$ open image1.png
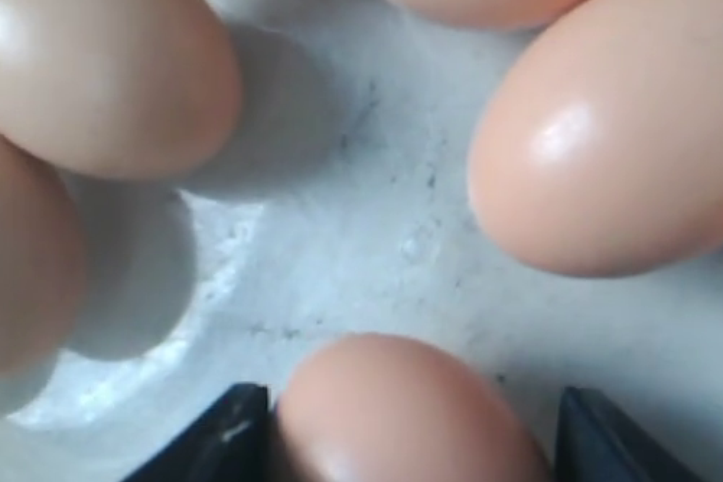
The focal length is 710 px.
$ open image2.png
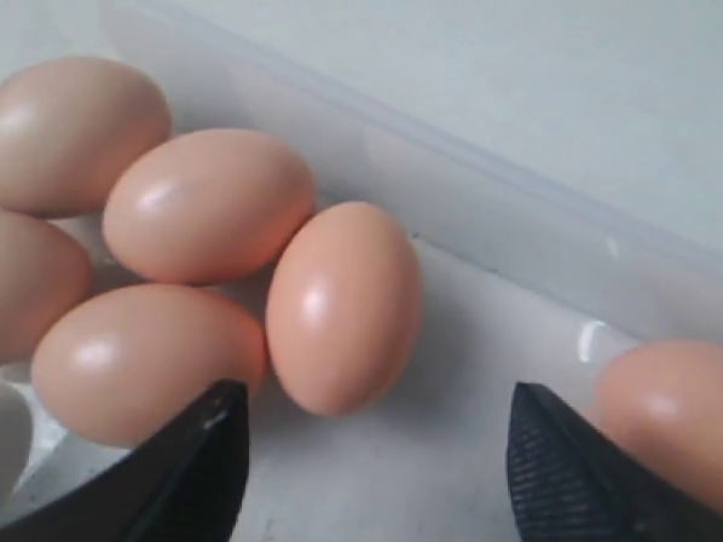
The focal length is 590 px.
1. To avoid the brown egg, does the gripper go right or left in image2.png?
right
